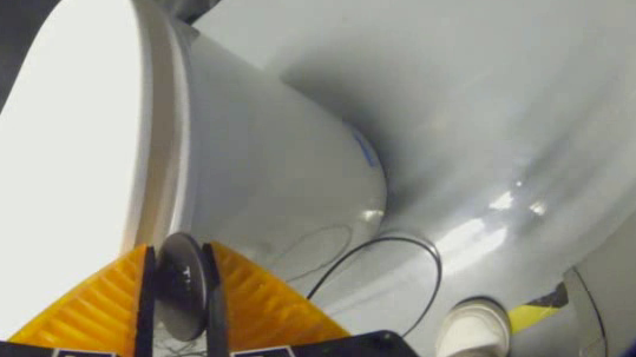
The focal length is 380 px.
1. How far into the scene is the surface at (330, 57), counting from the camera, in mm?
524 millimetres
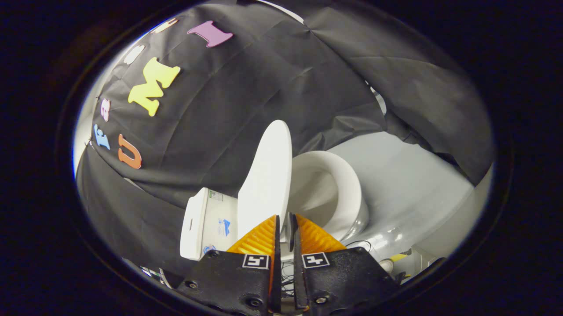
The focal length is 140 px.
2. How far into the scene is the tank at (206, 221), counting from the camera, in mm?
410 millimetres
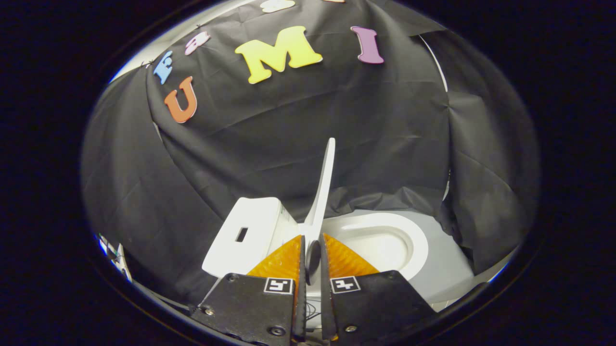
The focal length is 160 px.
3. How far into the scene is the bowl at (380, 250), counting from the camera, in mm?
445 millimetres
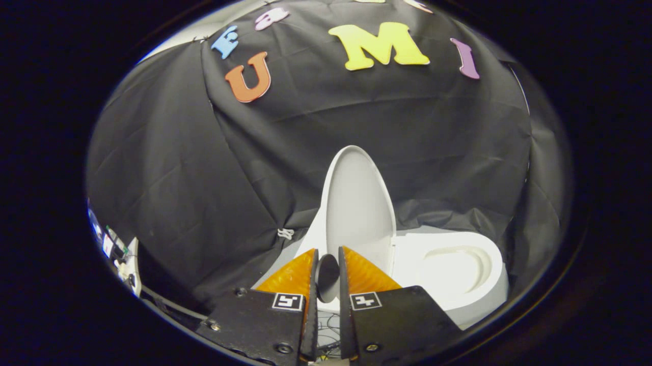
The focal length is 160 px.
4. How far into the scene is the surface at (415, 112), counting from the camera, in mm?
609 millimetres
